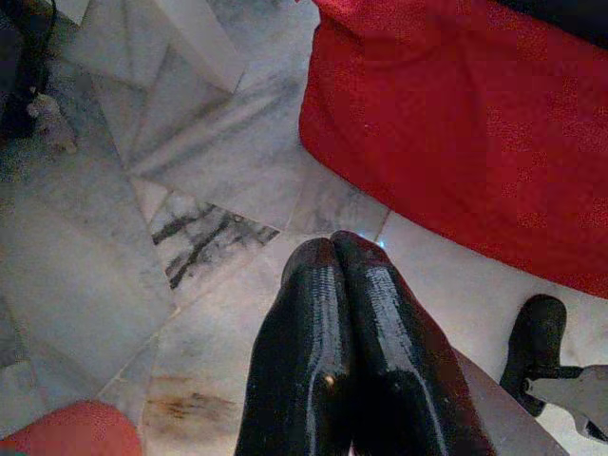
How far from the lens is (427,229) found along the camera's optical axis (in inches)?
23.23

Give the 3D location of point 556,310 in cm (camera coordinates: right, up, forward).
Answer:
(37.9, -12.5, 58.8)

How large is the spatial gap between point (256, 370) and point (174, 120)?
65.6 centimetres

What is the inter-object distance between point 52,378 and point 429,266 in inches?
26.89

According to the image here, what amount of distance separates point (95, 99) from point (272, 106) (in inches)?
12.17

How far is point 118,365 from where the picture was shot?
2.182 ft

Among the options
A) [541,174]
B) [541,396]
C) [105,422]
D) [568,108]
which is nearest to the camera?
[568,108]

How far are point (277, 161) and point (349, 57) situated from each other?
0.307m

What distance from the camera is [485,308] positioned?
0.615 m

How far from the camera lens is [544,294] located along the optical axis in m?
0.607

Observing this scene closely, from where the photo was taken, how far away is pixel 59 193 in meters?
0.666

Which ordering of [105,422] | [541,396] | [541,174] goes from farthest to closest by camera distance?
[105,422]
[541,396]
[541,174]

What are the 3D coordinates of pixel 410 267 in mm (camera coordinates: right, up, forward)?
(164, -63, 621)

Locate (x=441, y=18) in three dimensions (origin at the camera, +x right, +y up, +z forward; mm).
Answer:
(103, 164, 299)

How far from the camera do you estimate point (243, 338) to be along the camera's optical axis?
64.6 centimetres

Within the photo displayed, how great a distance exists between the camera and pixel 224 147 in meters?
0.639

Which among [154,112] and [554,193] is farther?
[154,112]

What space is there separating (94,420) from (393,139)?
62.9 centimetres

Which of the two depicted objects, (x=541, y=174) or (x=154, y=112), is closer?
(x=541, y=174)

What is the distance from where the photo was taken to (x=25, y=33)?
0.583 meters

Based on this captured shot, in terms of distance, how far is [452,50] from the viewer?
0.309m

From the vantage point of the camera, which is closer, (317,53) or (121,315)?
(317,53)

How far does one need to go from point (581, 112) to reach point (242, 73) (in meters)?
0.487
